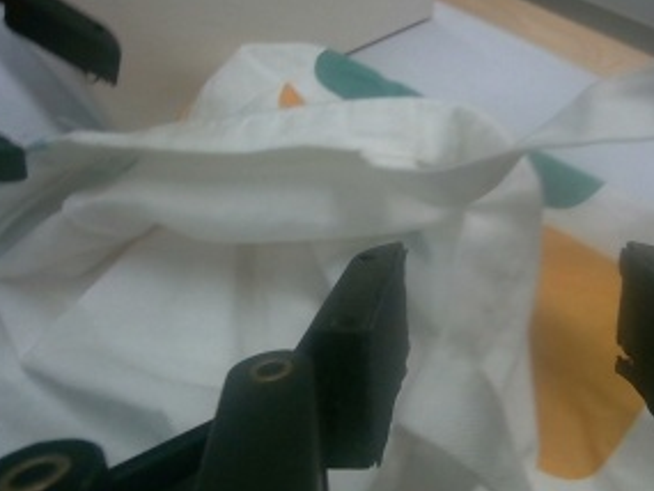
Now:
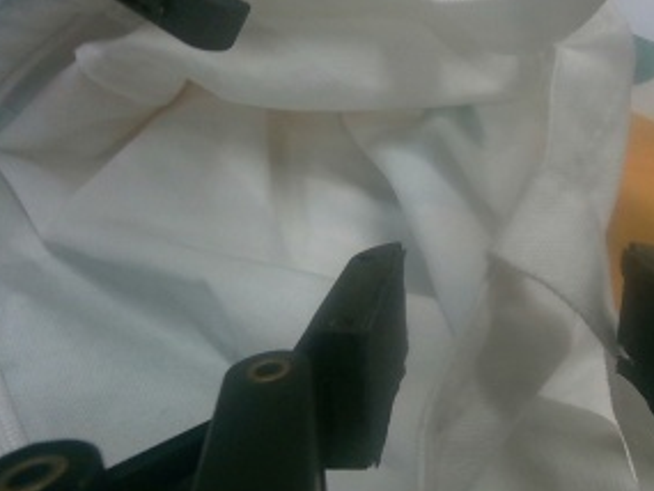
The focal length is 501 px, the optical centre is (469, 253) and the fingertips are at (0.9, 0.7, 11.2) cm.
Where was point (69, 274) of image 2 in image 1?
[44, 397]
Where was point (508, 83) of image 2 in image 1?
[447, 213]
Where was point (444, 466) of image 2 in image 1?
out of view
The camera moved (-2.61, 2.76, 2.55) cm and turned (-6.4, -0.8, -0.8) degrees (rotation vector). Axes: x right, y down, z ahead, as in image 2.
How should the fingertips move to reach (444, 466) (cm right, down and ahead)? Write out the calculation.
In image 1: out of view, so can't triangulate
Estimated depth ≈ 12.8 cm
Right of the camera = (x − centre x) × depth / focal length = (444 − 469) × 12.8 / 501 = -0.6 cm
Down from the camera = (y − centre y) × depth / focal length = (466 − 253) × 12.8 / 501 = 5.4 cm
From the fingertips = (right, down, depth) − fingertips = (-0.6, 5.4, 12.8) − (0.9, 0.7, 11.2) = (-1.5, 4.7, 1.6) cm
Would the fingertips close on that exact spot? no
